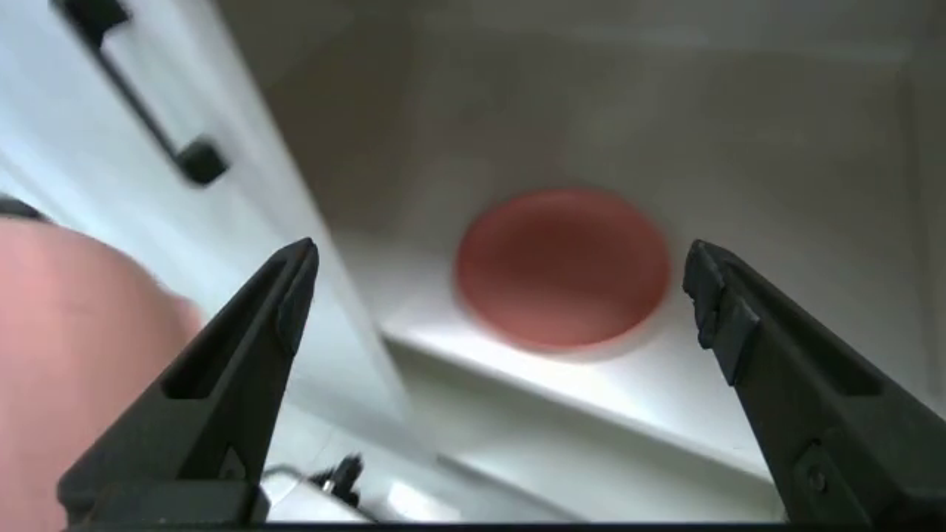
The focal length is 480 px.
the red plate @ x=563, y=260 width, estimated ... 6.1 inches
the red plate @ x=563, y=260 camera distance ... 14.0 inches
